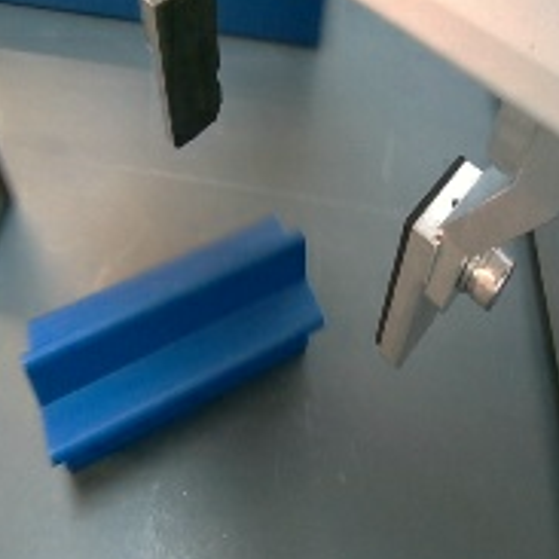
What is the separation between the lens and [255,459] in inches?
7.03

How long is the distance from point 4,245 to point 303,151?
0.150 meters

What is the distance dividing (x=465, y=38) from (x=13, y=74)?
0.273 meters

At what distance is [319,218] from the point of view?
0.774ft

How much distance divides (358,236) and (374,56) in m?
0.112

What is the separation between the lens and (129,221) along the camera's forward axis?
22.5 cm

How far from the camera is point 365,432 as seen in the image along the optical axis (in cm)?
18.7

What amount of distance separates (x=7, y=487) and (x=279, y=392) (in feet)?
0.342

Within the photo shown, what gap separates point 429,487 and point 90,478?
0.415 feet

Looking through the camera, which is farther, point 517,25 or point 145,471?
point 145,471

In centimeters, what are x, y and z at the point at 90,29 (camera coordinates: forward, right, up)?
(29.0, -11.6, 11.5)

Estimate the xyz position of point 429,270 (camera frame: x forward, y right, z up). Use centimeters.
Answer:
(11.6, 3.6, 0.2)

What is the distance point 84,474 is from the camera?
0.170 m

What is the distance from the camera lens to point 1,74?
0.266 metres

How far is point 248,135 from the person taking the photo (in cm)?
25.8

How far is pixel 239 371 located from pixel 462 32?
118 millimetres

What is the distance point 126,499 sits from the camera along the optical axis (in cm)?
16.8

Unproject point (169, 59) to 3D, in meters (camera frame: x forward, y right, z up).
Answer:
(0.155, -0.036, 0.053)

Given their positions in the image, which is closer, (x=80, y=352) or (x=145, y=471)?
(x=80, y=352)

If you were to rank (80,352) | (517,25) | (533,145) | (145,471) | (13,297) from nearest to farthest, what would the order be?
(517,25)
(533,145)
(80,352)
(145,471)
(13,297)

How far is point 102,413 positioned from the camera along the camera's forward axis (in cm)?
15.3

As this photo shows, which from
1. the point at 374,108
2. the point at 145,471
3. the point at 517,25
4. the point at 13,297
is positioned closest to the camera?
the point at 517,25

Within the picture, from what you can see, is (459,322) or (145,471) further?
(459,322)
